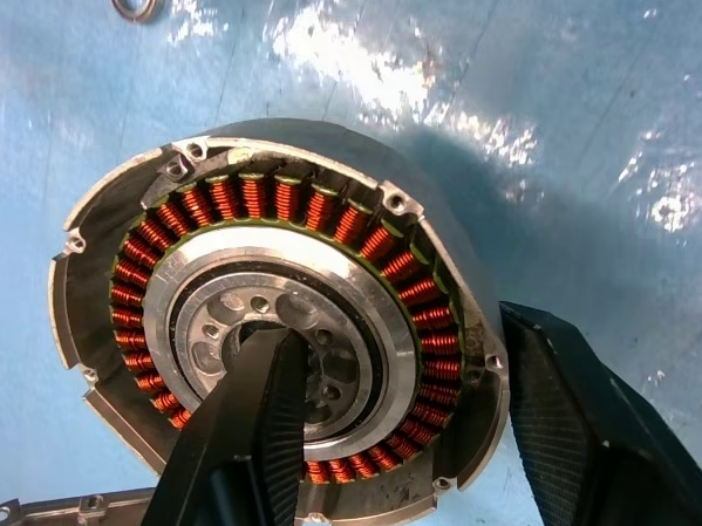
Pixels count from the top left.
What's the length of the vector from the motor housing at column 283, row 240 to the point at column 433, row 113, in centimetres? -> about 5.9 centimetres
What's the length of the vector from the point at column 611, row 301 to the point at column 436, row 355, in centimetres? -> about 5.3 centimetres
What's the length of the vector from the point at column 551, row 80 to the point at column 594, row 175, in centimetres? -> about 2.5 centimetres
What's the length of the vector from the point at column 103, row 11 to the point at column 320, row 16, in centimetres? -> about 8.1 centimetres
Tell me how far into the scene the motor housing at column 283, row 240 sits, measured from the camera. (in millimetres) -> about 88 millimetres
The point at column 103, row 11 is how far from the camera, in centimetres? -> about 15.3 centimetres
